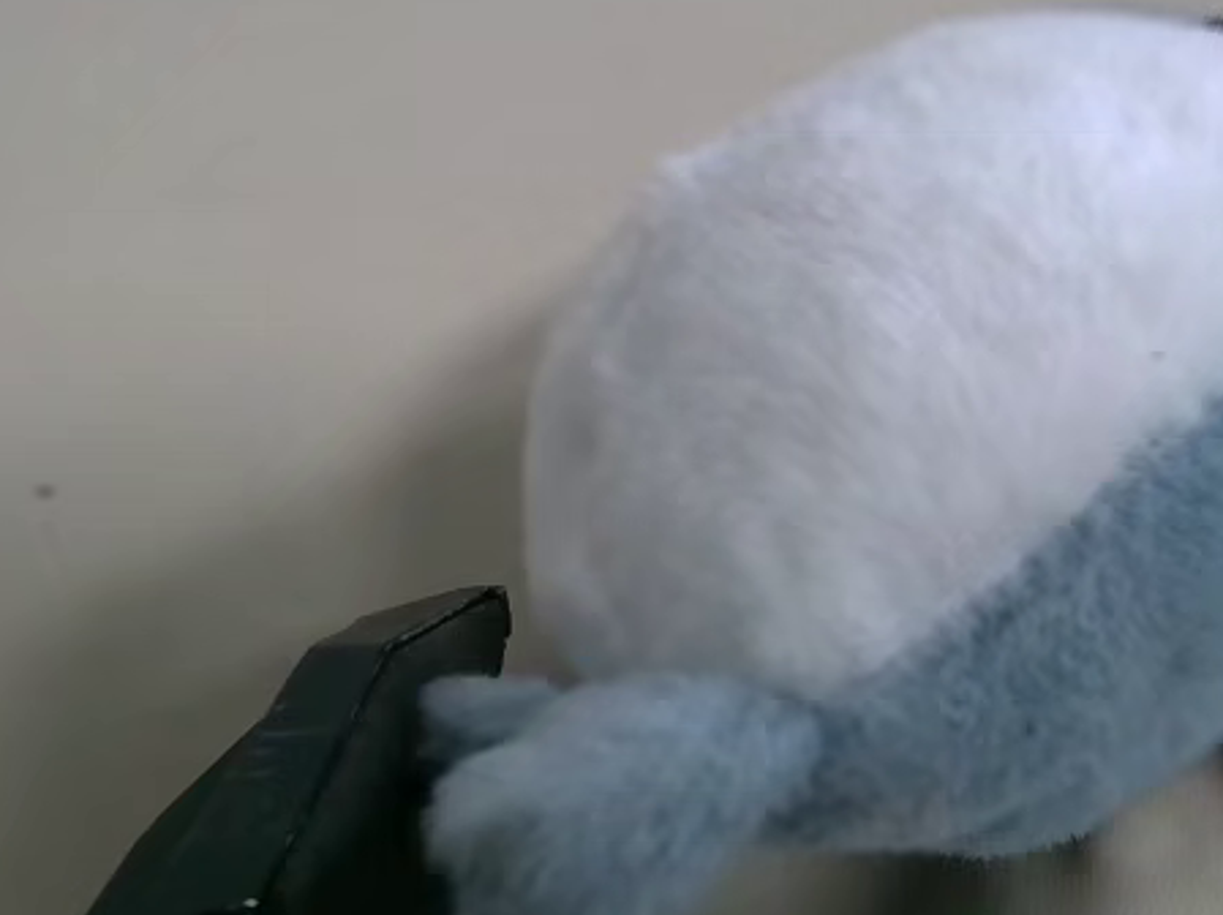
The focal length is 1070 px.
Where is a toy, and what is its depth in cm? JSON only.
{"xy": [992, 398], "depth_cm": 6.7}
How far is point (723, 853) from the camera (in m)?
0.064
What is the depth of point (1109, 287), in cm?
6.9
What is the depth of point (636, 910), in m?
0.061
